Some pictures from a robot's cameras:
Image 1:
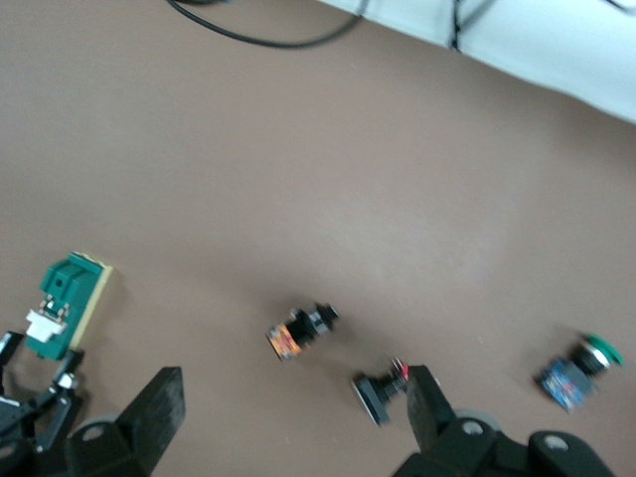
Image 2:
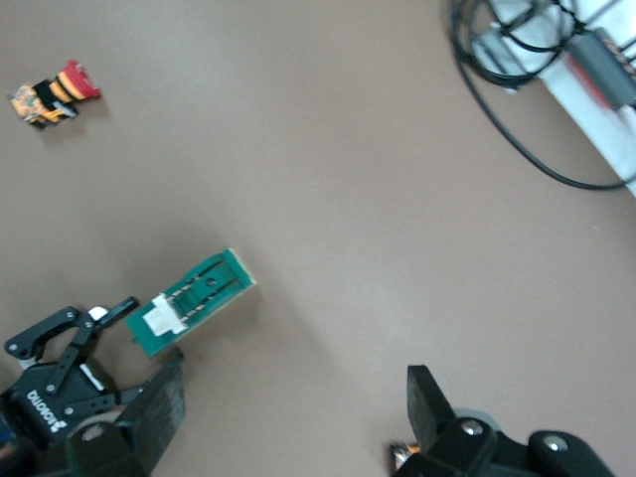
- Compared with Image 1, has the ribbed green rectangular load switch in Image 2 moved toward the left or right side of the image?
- right
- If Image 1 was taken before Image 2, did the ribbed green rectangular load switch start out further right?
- no
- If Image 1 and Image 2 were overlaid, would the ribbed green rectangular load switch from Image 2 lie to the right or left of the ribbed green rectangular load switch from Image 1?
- right
